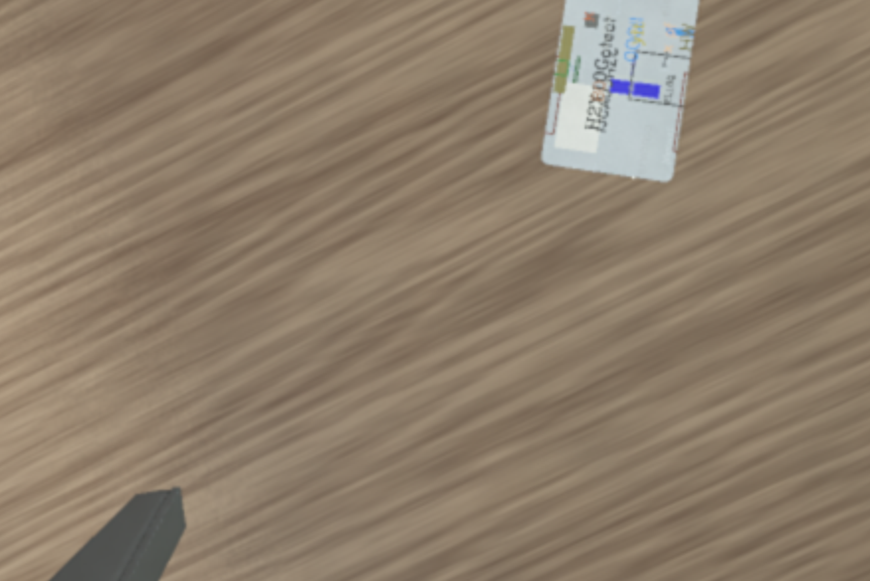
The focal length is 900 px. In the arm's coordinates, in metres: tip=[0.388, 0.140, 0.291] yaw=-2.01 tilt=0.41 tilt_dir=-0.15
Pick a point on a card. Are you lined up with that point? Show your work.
Card: pixel (621, 70)
Going straight down, the gripper lands at: (627, 307)
Offset right in the picture ≈ -0.001 m
Offset up in the picture ≈ 0.097 m
Picture right, in the arm's axes = (cos(yaw), sin(yaw)) = (cos(-2.01), sin(-2.01)) = (-0.425, -0.905)
Picture up, in the arm's axes = (-sin(yaw), cos(yaw)) = (0.905, -0.425)
Move = offset right × picture right + offset up × picture up = -0.001 × (-0.425, -0.905) + 0.097 × (0.905, -0.425) = (0.088, -0.040) m
New position = tip + move = (0.388, 0.140) + (0.088, -0.040) = (0.476, 0.100) m
Length of the move = √(0.088² + (-0.040)²) = 0.097 m
Lined up (within 0.02 m)? 0.097 ≥ 0.02, so no
